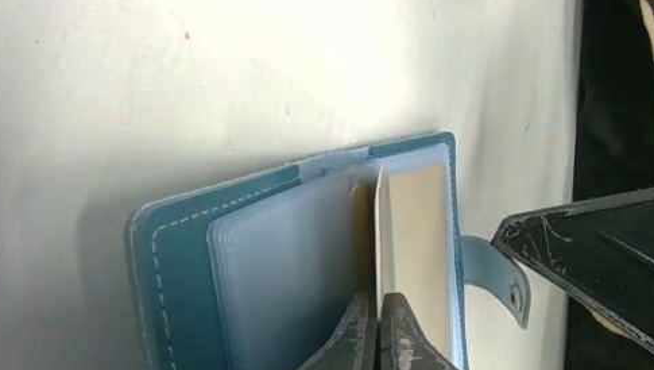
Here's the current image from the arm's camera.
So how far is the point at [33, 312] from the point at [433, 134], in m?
about 0.145m
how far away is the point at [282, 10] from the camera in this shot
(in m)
about 0.151m
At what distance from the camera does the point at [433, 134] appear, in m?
about 0.208m
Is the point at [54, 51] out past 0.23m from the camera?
no
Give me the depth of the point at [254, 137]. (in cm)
about 14.1cm
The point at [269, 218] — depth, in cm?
about 13.0cm
